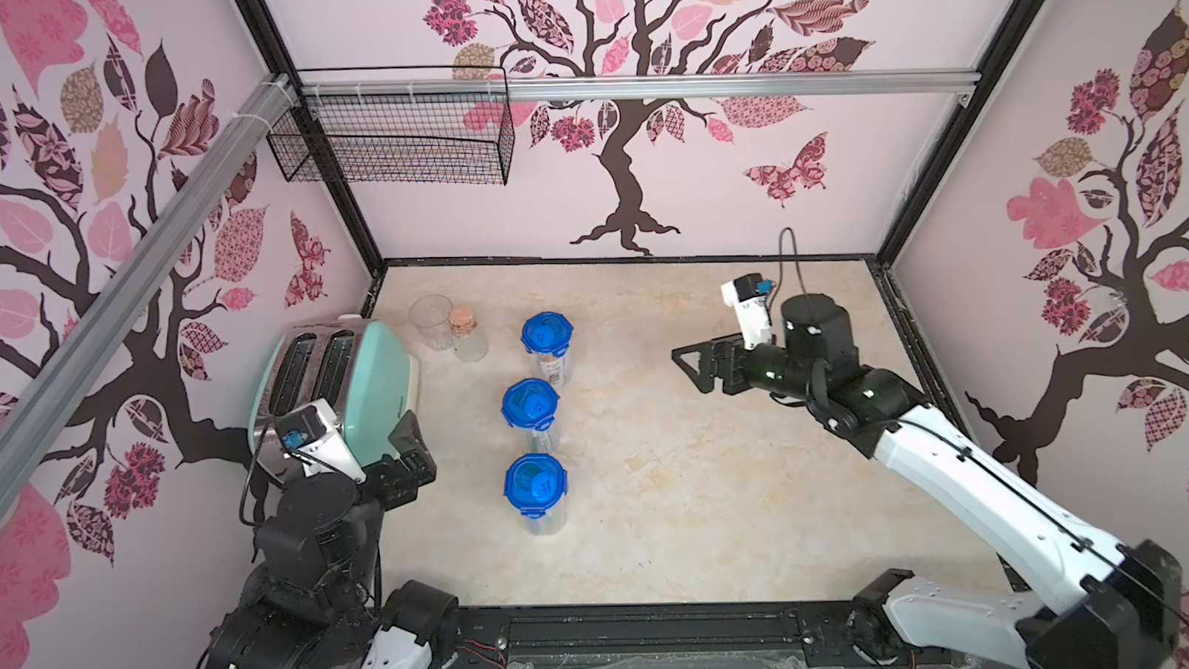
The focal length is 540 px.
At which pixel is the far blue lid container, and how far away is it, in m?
(549, 336), 0.927 m
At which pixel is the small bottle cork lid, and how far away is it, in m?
(463, 321), 0.993 m
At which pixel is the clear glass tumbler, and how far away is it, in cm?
(431, 314), 108.8 cm
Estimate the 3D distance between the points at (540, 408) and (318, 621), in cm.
42.7
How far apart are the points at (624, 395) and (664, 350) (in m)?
0.136
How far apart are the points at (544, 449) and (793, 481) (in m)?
0.428
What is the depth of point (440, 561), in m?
0.832
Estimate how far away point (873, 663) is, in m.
0.721
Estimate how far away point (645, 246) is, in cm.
125.9
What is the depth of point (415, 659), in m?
0.618
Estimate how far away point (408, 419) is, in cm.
60.1
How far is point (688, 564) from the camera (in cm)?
82.5
